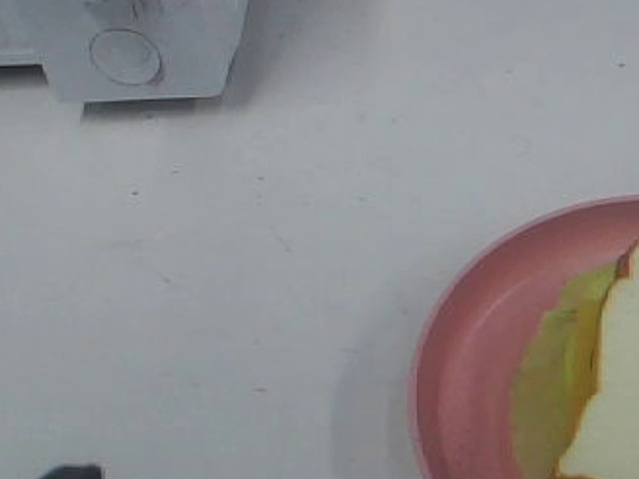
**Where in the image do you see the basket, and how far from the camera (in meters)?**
not in the image

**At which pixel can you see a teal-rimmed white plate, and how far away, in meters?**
not in the image

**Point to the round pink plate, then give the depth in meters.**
(478,413), 0.395 m

